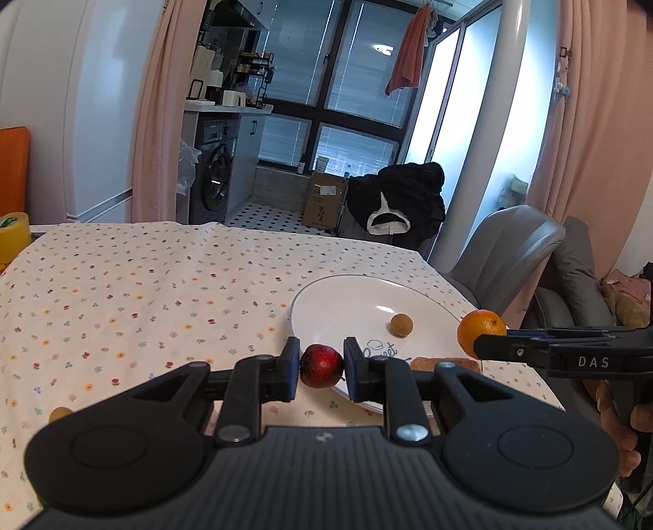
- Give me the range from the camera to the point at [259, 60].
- Approximately 218.6 centimeters.
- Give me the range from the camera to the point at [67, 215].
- Approximately 67.2 centimeters.
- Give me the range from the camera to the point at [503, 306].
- Approximately 97.5 centimeters.
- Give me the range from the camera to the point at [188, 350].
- Approximately 25.6 centimeters.
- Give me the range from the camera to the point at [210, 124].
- Approximately 145.1 centimeters.
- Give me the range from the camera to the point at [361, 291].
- Approximately 36.8 centimeters.
